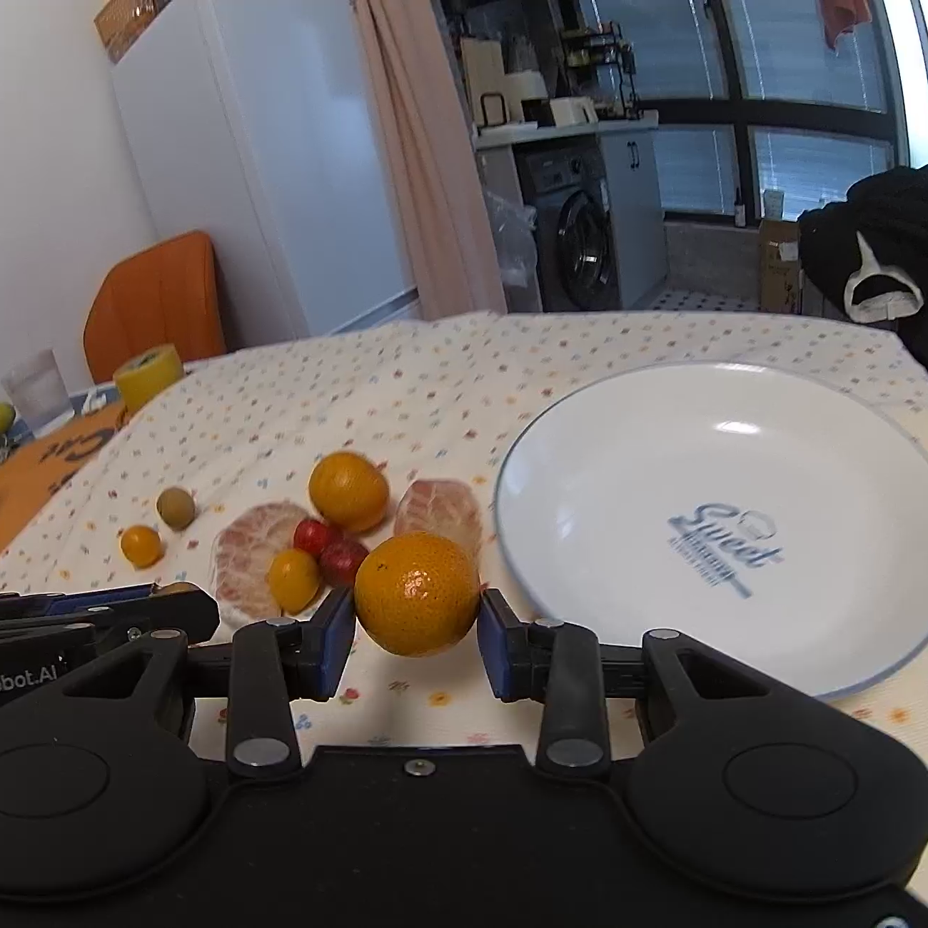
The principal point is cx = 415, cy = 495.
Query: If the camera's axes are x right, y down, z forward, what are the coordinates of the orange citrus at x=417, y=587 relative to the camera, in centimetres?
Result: (-0.1, 2.9, 13.2)
